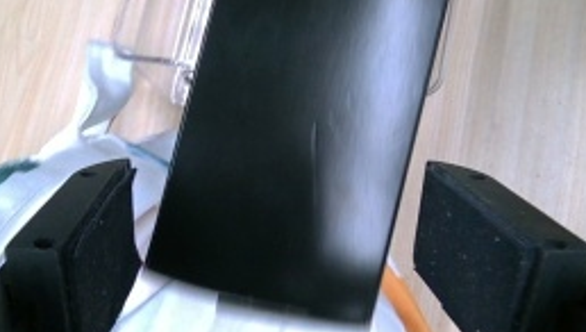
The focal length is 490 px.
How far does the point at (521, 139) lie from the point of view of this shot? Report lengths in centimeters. 28.2 centimeters.
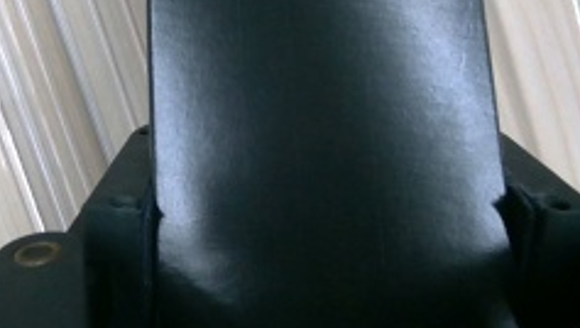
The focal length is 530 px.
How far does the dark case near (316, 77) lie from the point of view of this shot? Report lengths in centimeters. 7.7 centimeters.
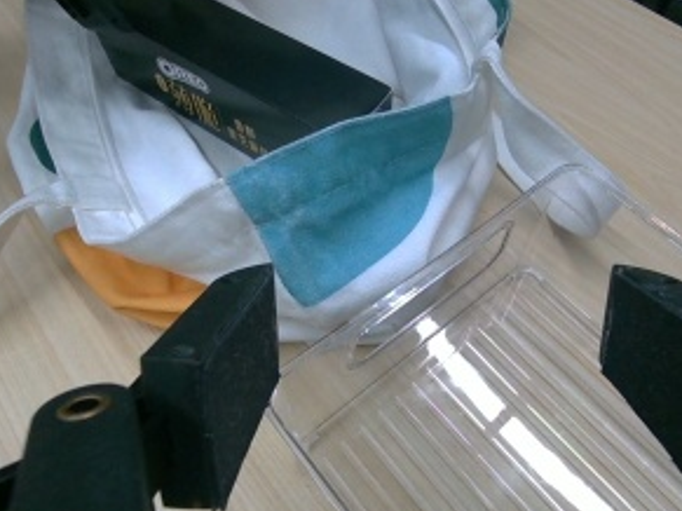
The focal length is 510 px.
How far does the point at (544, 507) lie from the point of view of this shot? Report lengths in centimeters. 19.9 centimeters.
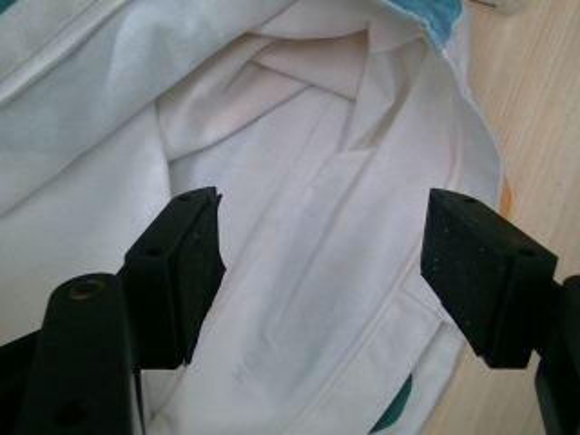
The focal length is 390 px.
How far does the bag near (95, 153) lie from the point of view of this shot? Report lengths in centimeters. 21.7 centimeters.
